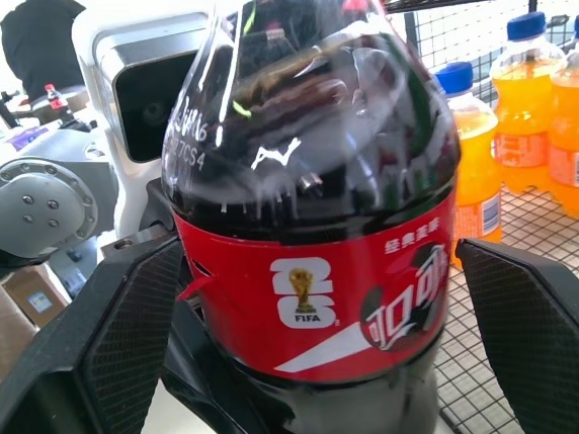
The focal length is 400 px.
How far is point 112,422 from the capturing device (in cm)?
6.1

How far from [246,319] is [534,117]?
363 millimetres

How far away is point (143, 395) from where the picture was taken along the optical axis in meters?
0.071

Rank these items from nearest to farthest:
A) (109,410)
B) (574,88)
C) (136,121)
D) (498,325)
1. (109,410)
2. (498,325)
3. (136,121)
4. (574,88)

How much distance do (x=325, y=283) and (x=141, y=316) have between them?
3.3 cm

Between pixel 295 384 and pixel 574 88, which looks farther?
pixel 574 88

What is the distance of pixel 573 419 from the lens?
62 millimetres

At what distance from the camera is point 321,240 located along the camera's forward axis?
66 millimetres

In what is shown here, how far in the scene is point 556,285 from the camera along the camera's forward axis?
70 mm

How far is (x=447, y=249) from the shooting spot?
0.086 m

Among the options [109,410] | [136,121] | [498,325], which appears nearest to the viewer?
[109,410]

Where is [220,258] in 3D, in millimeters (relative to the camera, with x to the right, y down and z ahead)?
(-13, 8, 76)

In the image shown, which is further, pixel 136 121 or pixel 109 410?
pixel 136 121

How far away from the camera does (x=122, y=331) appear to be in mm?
65

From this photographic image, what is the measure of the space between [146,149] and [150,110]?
0.042 feet

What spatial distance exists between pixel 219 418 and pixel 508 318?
0.068 meters

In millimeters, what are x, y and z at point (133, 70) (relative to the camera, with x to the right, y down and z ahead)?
(-43, -40, 109)

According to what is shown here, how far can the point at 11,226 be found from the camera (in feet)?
0.667

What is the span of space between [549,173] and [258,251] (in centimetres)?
37.7

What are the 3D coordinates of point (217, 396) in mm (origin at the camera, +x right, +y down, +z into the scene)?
(-17, 43, 95)

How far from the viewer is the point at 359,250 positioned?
2.66 inches

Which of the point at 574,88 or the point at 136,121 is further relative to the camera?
the point at 574,88

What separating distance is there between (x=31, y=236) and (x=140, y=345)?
6.90 inches
